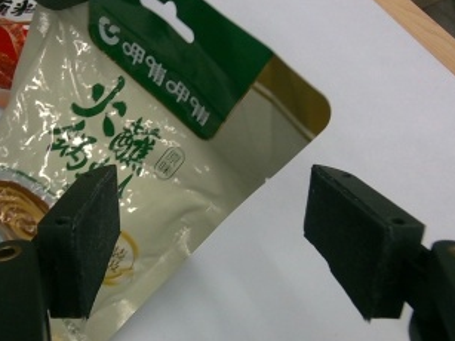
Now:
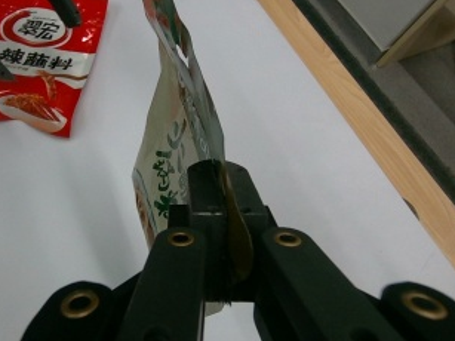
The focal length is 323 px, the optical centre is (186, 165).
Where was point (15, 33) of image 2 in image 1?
out of view
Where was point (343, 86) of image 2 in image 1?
[412, 21]
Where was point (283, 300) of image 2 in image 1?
on the gripper
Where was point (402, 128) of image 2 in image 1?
hidden
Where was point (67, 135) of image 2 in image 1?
hidden
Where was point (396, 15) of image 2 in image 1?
out of view
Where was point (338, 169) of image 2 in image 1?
[449, 126]
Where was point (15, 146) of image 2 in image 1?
out of view
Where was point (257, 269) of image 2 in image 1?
on the gripper
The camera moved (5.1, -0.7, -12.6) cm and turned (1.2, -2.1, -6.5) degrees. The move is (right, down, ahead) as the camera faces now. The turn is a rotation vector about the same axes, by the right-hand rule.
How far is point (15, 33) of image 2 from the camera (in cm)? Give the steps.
In image 1: out of view, so can't triangulate
Estimated depth ≈ 39.1 cm
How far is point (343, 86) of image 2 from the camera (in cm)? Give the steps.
In image 1: (412, 21)
Lens distortion: small
With the camera's turn undone = (412, 21) rotated by (-1.2, 2.1, 6.5) degrees = (443, 53)
Shift in x = 443 − 343 = 100 px
Pixels from centre = 443 − 186 = 257 px
Depth = (focal length × move right − pixels from centre × move ahead) / shift = (323 × 5.1 − 257 × (-12.6)) / 100 = (1647.3 − (-3238.2)) / 100 = 4885.5 / 100 = 48.9 cm
